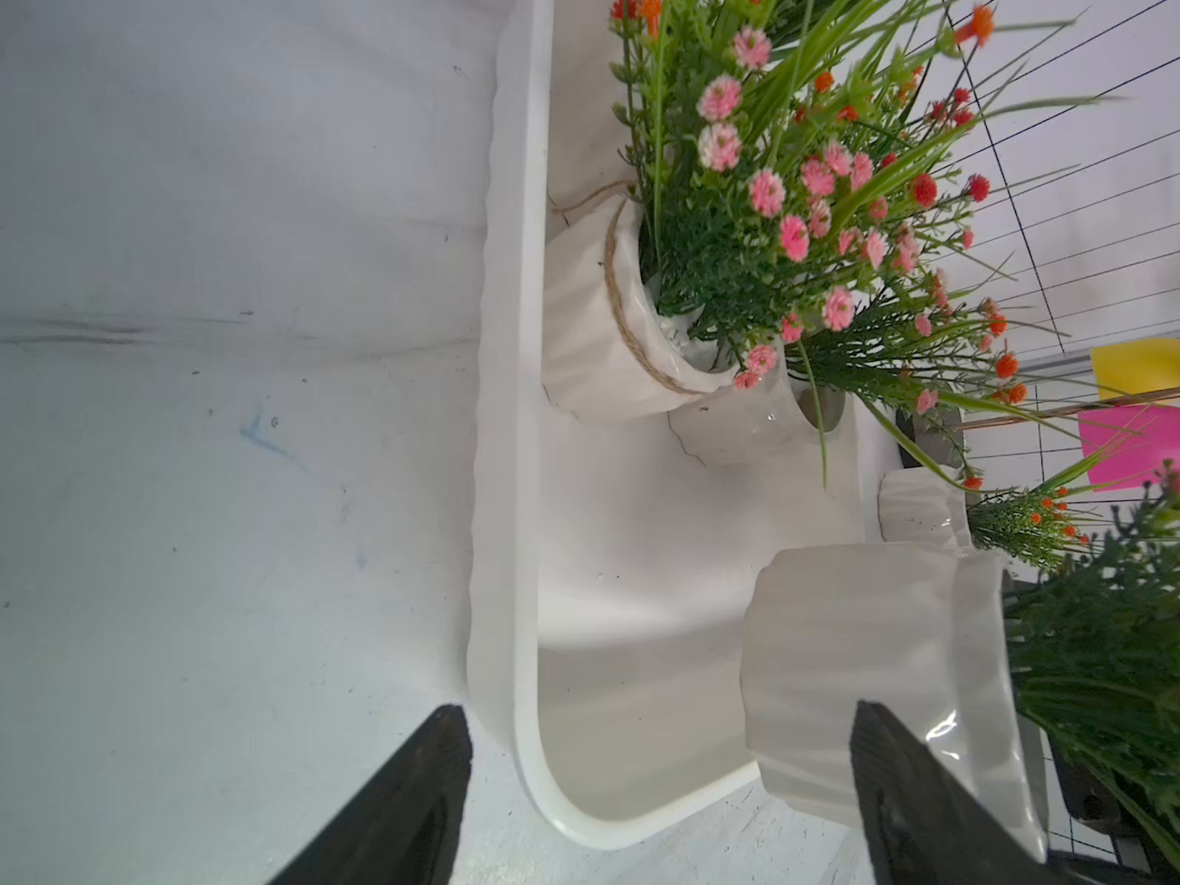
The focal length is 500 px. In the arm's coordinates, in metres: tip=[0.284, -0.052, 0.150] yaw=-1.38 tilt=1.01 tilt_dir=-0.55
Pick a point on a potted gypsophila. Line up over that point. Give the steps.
Potted gypsophila: at (1169, 640)
Where the gripper would land: (390, 643)
Gap right in the image ≈ 0.121 m
Gap up in the image ≈ 0.008 m
Image right, in the arm's axes = (cos(yaw), sin(yaw)) = (cos(-1.38), sin(-1.38)) = (0.190, -0.982)
Image up, in the arm's axes = (-sin(yaw), cos(yaw)) = (0.982, 0.190)
Move = gap right · image right + gap up · image up = 0.121 · (0.190, -0.982) + 0.008 · (0.982, 0.190) = (0.031, -0.117) m
Target = tip + move = (0.284, -0.052) + (0.031, -0.117) = (0.315, -0.169) m
Distance to move = √(0.031² + (-0.117)²) = 0.121 m
Lined up before the move (within 0.02 m)? 0.121 ≥ 0.02, so no
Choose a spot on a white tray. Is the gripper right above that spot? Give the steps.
White tray: at (623, 542)
Where the gripper would land: (390, 643)
Gap right in the image ≈ 0.117 m
Gap up in the image ≈ 0.035 m
Image right, in the arm's axes = (cos(yaw), sin(yaw)) = (cos(-1.38), sin(-1.38)) = (0.190, -0.982)
Image up, in the arm's axes = (-sin(yaw), cos(yaw)) = (0.982, 0.190)
Move = gap right · image right + gap up · image up = 0.117 · (0.190, -0.982) + 0.035 · (0.982, 0.190) = (0.057, -0.108) m
Target = tip + move = (0.284, -0.052) + (0.057, -0.108) = (0.341, -0.160) m
Distance to move = √(0.057² + (-0.108)²) = 0.122 m
Lined up (within 0.02 m)? 0.122 ≥ 0.02, so no
